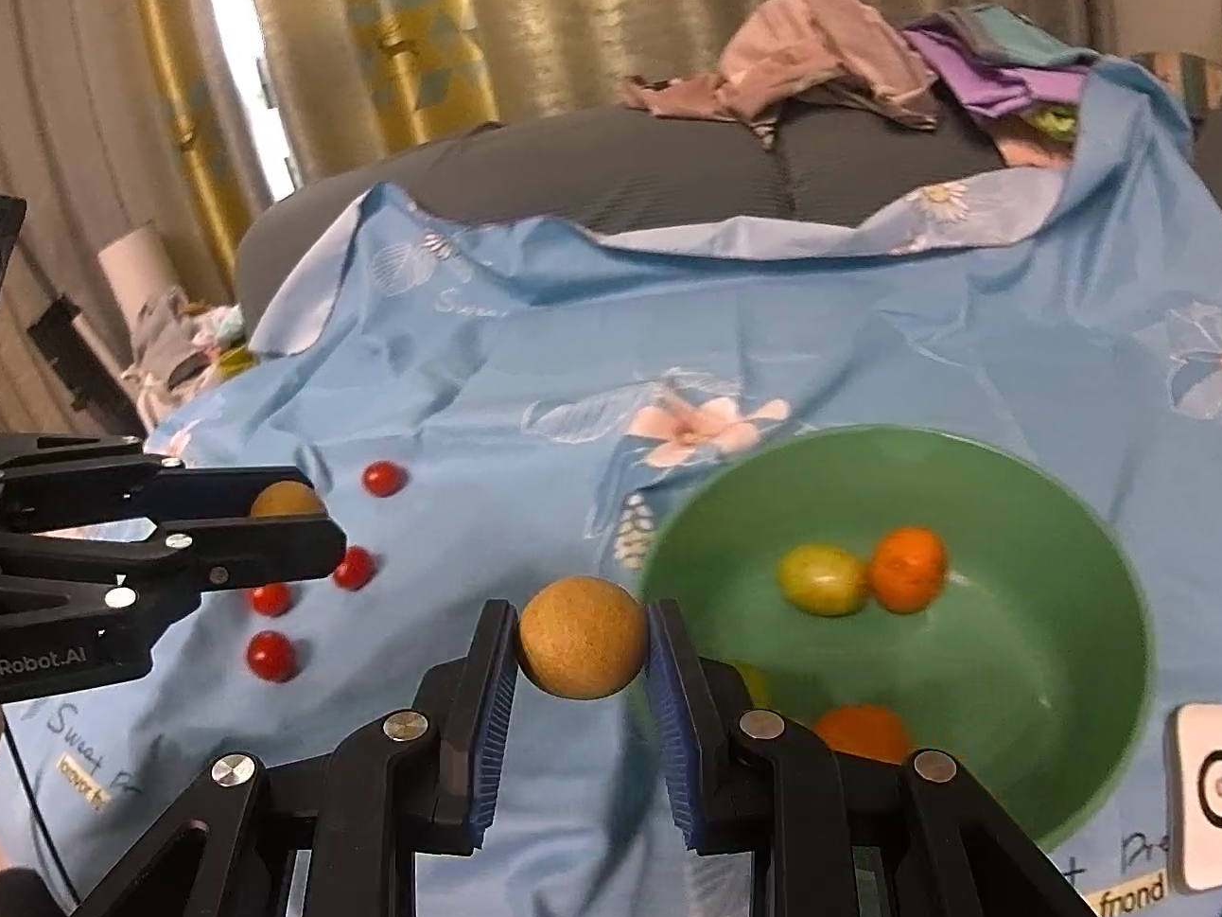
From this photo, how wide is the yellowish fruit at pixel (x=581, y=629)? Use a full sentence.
The width of the yellowish fruit at pixel (x=581, y=629) is 2.4 centimeters.
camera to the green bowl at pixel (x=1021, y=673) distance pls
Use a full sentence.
The depth at the green bowl at pixel (x=1021, y=673) is 19.4 centimeters.
